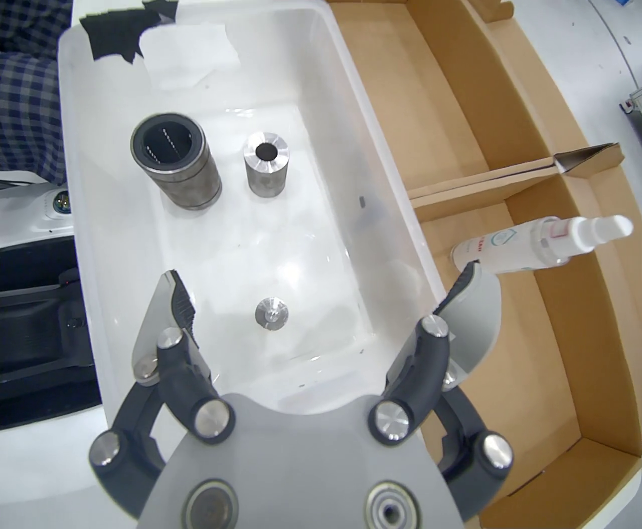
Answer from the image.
Q: If the image were mistakenly rotated 180 degrees, which side of centre would the white spray bottle located at (542, 242) land on, left or right?
A: left
Q: In the camera's view, which way would the white spray bottle located at (542, 242) need to slide to line up with the steel bushing located at (266, 170): left or right?
A: left
